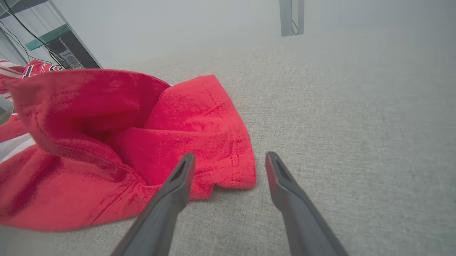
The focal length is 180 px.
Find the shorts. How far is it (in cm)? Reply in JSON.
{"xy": [142, 142], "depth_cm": 15.4}
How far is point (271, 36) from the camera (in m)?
0.586
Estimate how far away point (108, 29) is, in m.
0.744
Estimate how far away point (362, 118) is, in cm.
14.1
